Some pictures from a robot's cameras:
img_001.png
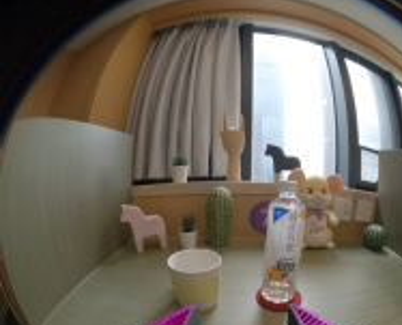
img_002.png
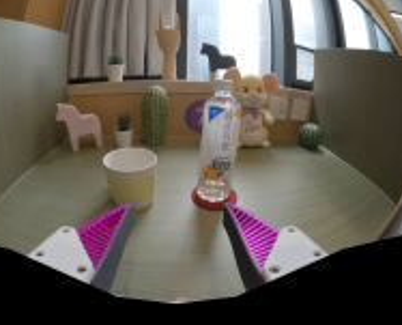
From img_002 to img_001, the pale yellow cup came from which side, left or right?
Left.
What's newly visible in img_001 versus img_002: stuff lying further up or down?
Up.
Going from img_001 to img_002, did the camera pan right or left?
Right.
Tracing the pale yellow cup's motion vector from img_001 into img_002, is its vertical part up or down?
Up.
